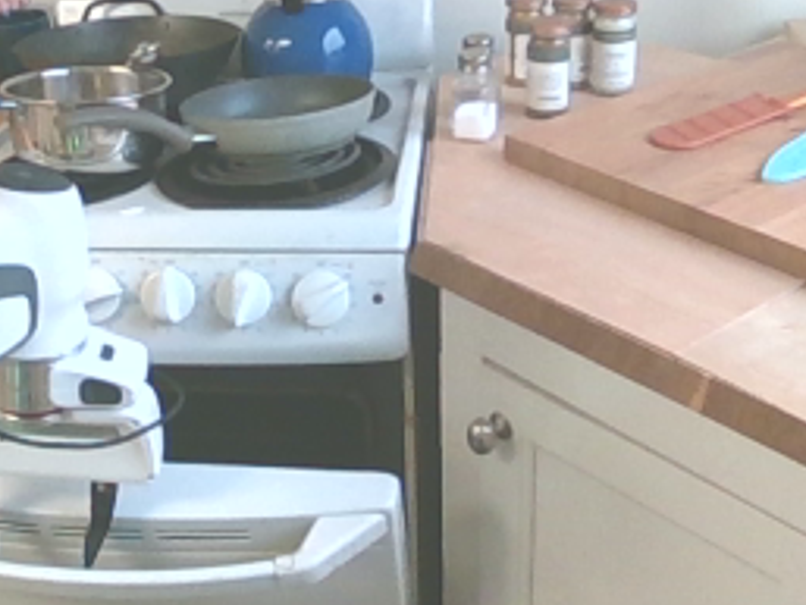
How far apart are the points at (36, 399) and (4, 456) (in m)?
0.08
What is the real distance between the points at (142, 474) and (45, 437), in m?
0.08
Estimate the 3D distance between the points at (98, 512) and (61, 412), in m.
0.10
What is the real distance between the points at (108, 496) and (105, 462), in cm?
3.9
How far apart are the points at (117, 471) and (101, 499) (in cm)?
3.7
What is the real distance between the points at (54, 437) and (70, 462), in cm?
2.5
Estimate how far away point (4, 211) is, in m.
0.84
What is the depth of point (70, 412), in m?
0.93
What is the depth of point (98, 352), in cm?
92.9
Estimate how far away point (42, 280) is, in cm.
86.4
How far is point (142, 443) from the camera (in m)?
0.94
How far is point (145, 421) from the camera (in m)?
0.93
